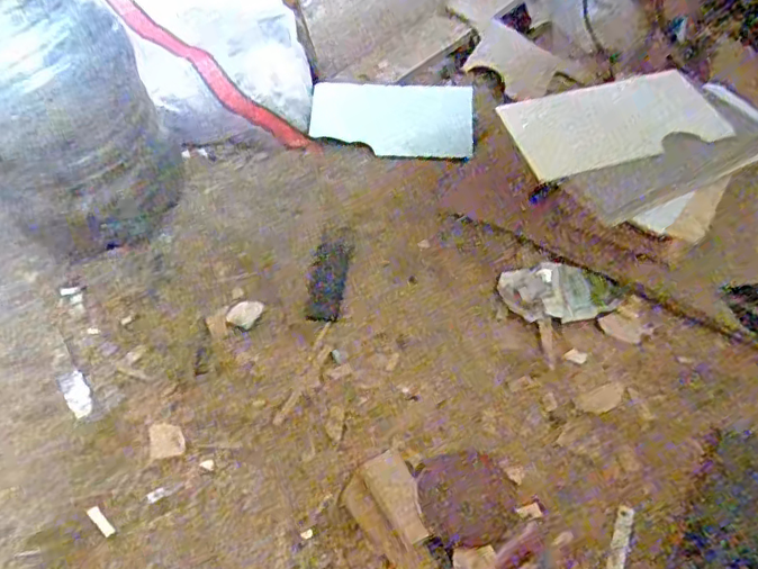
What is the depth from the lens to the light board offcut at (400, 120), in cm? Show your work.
Edge pixels: (310, 118), (473, 123)
True span across the line of sight ~ 25.1 cm
Span in pixels = sqrt((473 - 310)**2 + (123 - 118)**2) = 163 px
Focal length ~ 640 px
Distance from the camera = focal length * true span / span in pixels = 640 * 25.1 / 163 = 98.6 cm
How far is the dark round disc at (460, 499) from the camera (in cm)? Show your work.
Edge pixels: (417, 497), (518, 497)
True span across the line of sight ~ 10.2 cm
Span in pixels = 518 - 417 = 101 px
Distance from the camera = focal length * true span / span in pixels = 640 * 10.2 / 101 = 64.6 cm
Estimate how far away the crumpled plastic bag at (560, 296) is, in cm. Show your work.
Edge pixels: (496, 291), (623, 294)
True span across the line of sight ~ 15.5 cm
Span in pixels = sqrt((623 - 496)**2 + (294 - 291)**2) = 127 px
Distance from the camera = focal length * true span / span in pixels = 640 * 15.5 / 127 = 78.1 cm
